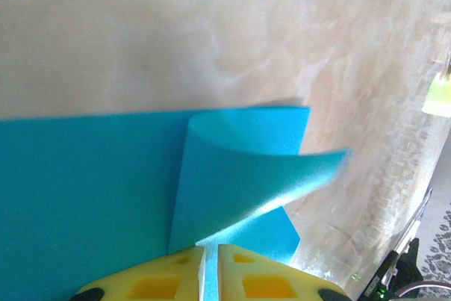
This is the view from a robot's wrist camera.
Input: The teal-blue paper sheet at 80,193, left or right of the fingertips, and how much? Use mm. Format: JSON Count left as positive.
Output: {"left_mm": 26}
